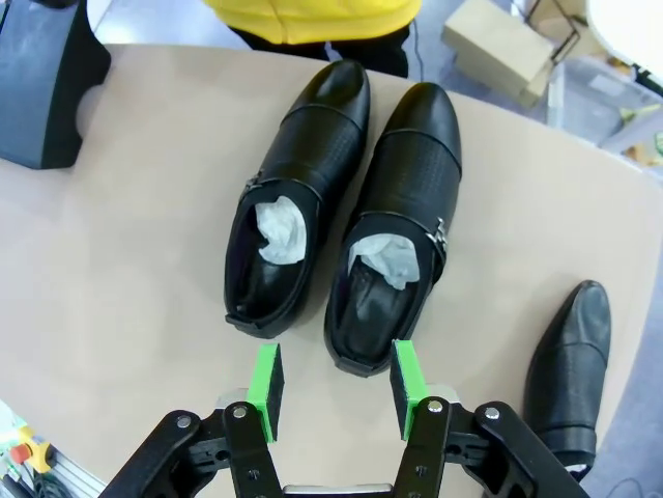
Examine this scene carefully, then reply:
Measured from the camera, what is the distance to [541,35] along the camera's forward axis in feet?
3.547

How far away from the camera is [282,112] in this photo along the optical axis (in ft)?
1.234

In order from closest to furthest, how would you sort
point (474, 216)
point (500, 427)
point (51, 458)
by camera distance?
point (500, 427), point (474, 216), point (51, 458)

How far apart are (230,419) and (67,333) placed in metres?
0.447

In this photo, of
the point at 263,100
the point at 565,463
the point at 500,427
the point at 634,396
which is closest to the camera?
the point at 500,427

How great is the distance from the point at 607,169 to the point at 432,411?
1.274 ft

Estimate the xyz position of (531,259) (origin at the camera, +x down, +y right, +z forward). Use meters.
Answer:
(0.004, 0.199, 0.338)

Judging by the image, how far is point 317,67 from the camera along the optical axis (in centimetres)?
37.3

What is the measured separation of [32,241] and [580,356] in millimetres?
679

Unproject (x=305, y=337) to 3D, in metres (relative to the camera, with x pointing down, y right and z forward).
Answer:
(0.080, -0.026, 0.363)

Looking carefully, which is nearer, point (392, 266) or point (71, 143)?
point (392, 266)

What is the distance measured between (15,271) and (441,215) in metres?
0.579

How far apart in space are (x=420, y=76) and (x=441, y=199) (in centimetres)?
117.9

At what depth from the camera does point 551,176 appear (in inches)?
13.33

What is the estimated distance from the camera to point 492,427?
0.088 m

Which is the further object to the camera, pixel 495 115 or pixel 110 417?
pixel 110 417

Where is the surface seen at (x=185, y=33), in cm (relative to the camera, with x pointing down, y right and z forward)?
(-103.6, -67.8, 144.8)

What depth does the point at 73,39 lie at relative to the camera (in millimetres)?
320

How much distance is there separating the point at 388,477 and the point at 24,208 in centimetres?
60.3

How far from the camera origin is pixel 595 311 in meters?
0.297

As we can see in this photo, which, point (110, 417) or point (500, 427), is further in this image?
point (110, 417)

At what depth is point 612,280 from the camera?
0.324m

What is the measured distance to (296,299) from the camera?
28.9 centimetres
